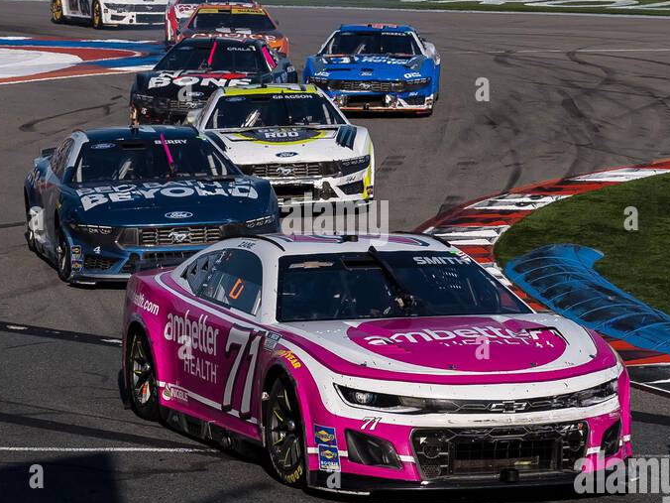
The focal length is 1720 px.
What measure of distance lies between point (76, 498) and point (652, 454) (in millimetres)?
3562

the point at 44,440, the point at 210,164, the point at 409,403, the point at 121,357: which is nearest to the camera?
the point at 409,403

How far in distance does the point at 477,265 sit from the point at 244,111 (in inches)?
391

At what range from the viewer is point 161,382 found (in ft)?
35.8

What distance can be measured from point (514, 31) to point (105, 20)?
32.4 ft

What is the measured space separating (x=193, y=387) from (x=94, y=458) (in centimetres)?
80

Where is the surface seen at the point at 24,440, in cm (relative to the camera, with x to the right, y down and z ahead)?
(-190, 116, 1049)

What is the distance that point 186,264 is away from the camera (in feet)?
37.5

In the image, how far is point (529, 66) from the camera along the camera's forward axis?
3269 cm

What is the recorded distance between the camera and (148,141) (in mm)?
17026

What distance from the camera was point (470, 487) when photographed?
29.1 feet

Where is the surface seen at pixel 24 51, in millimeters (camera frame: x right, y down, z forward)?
(-6568, -4231, 36382)

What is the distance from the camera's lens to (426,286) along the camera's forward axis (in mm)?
10311

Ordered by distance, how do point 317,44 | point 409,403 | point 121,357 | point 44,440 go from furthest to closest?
point 317,44, point 121,357, point 44,440, point 409,403

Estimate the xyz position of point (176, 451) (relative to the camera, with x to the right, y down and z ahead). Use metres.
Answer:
(-0.95, 1.21, 10.34)

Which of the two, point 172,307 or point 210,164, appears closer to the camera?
point 172,307

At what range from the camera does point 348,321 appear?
9825mm

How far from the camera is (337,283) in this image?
33.7 feet

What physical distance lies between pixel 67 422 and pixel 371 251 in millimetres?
2275

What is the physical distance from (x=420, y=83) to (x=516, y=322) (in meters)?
16.6

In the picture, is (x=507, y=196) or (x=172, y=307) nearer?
(x=172, y=307)

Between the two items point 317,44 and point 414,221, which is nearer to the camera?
point 414,221

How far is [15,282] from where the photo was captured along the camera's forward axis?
52.8 ft
